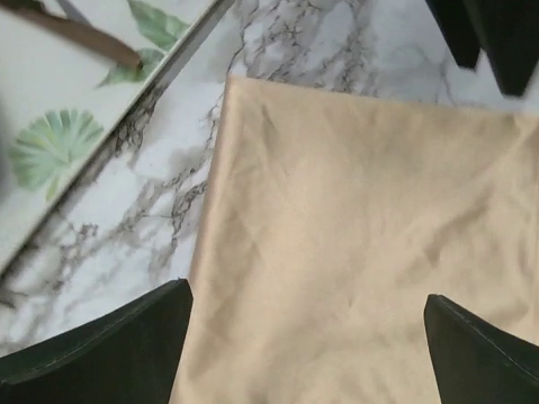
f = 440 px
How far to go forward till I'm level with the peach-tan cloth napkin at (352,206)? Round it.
6 in ahead.

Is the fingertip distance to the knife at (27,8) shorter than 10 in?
No.

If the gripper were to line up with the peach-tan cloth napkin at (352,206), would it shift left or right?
Right, no doubt.

